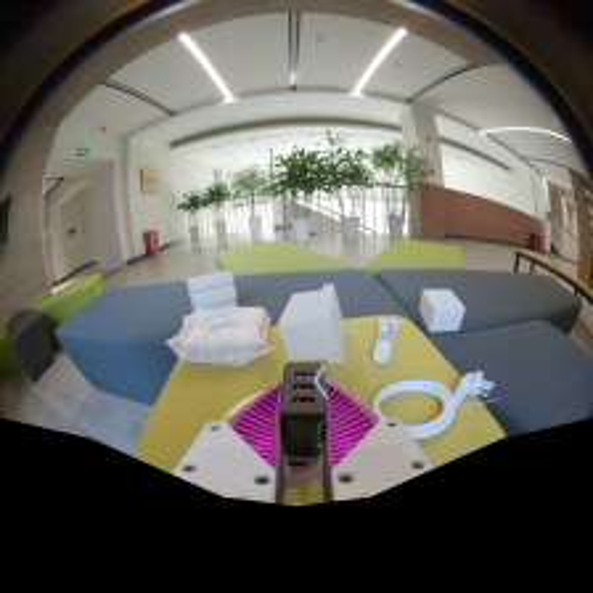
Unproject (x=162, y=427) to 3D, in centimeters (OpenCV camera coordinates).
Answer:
(-15.9, 15.6, 20.5)

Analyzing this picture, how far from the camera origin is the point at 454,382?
0.791 feet

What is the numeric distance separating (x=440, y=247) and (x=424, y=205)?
3389mm

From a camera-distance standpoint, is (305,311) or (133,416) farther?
(133,416)

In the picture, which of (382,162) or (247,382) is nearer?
(247,382)

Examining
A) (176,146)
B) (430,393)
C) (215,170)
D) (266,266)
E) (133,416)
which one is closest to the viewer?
(430,393)

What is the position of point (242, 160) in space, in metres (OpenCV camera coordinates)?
(-1.793, -4.449, 6.504)

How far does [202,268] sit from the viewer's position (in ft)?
9.617

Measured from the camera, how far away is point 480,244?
12.118 feet

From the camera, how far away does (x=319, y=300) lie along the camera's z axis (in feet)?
1.092

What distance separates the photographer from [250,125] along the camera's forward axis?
15.188ft

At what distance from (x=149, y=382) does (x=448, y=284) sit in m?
1.009

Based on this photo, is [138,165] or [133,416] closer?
[133,416]

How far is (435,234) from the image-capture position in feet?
13.191

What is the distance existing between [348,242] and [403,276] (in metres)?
3.245

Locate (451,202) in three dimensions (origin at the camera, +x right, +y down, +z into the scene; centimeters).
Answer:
(334.8, -202.6, 387.4)

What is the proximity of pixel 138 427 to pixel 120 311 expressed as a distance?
1.412 feet

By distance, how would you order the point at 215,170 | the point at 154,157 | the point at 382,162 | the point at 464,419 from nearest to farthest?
the point at 464,419 → the point at 382,162 → the point at 154,157 → the point at 215,170

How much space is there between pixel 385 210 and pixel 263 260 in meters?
4.252

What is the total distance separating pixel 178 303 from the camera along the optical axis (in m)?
0.672

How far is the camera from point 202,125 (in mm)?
4116

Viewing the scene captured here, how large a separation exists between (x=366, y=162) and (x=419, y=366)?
4.165 m

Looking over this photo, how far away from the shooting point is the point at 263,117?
4343 mm
